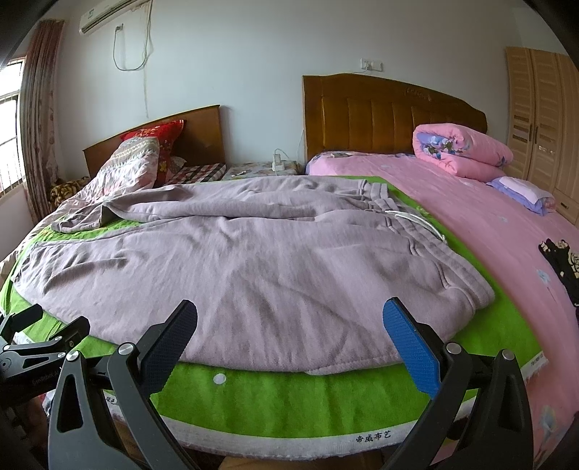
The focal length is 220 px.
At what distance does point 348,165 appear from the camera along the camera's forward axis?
105.1 centimetres

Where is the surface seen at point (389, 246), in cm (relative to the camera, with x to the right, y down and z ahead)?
(12.6, 0.8, 26.6)

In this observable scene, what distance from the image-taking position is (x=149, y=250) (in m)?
0.293

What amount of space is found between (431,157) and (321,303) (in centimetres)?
141.0

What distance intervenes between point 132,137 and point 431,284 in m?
1.815

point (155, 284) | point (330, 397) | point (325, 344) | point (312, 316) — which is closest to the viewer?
point (330, 397)

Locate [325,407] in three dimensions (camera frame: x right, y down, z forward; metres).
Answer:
(0.024, 0.116, 0.121)

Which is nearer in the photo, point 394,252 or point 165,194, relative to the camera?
point 394,252

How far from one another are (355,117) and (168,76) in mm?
1443

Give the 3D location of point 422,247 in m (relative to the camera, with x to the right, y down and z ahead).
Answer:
(0.172, 0.010, 0.255)

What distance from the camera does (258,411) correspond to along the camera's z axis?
0.120 metres

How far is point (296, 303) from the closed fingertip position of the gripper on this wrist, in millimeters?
73

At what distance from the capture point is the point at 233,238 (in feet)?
1.039

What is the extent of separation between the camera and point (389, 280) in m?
0.211

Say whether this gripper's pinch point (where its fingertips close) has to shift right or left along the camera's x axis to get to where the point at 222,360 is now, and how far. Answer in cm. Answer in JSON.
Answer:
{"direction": "left", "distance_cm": 5.3}

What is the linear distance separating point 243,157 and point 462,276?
64.07 inches

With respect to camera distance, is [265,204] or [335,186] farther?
[335,186]

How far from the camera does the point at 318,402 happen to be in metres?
0.125

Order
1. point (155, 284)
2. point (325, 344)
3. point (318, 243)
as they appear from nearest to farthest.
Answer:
point (325, 344)
point (155, 284)
point (318, 243)

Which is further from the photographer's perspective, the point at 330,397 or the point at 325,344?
the point at 325,344

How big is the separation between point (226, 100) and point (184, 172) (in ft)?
1.983

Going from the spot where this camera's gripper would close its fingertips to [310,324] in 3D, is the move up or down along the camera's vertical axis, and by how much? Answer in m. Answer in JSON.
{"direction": "down", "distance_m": 0.034}

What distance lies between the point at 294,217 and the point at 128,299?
273 millimetres

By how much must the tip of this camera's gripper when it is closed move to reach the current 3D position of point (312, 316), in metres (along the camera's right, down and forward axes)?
(0.018, 0.029, 0.054)

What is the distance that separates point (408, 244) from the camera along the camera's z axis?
26.5 cm

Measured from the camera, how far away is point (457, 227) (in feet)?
1.621

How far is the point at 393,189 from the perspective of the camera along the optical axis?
0.486 meters
